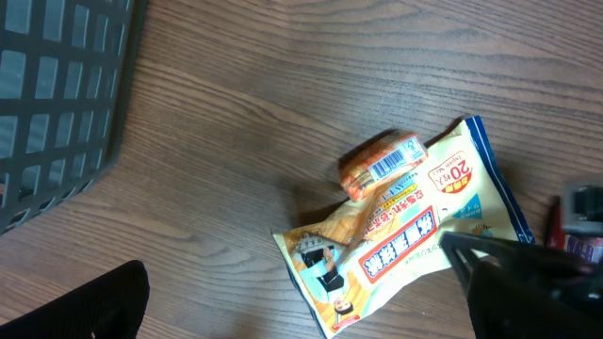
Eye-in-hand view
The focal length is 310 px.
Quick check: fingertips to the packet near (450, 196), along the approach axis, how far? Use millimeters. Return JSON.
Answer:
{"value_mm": 168}
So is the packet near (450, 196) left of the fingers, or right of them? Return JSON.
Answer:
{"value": "right"}
